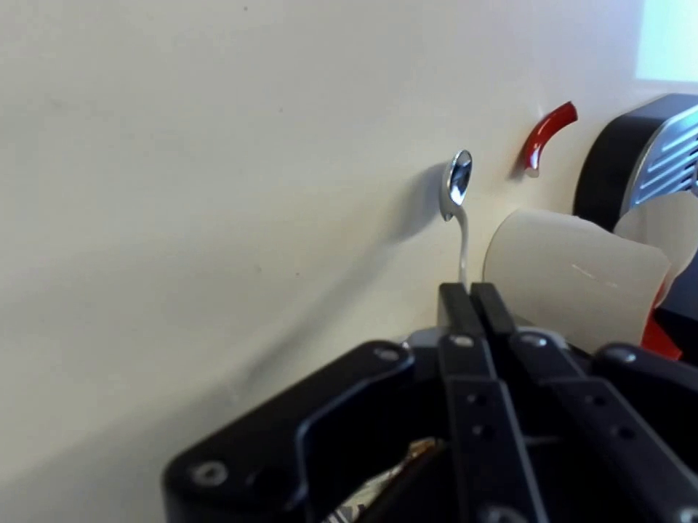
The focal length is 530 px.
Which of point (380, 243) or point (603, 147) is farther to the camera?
point (603, 147)

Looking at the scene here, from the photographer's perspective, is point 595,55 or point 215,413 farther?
point 595,55

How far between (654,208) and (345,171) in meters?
0.177

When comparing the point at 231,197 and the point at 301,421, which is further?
the point at 231,197

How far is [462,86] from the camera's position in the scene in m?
0.279

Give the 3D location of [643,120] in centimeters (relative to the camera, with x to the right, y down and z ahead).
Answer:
(21.0, -10.1, 37.5)

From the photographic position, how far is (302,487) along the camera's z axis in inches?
3.46

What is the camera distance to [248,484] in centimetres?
8.5

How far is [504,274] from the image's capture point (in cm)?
32.5

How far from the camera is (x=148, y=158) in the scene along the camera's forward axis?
19.2cm

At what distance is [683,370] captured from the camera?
11.3cm

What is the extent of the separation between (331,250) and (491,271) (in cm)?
12.4

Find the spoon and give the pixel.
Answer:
(454,197)

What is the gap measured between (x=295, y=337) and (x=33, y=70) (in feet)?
0.495

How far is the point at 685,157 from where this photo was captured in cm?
39.9

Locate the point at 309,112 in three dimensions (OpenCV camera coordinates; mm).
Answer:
(-17, -63, 227)

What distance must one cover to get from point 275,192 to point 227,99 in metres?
0.043

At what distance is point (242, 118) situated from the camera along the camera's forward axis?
0.209m
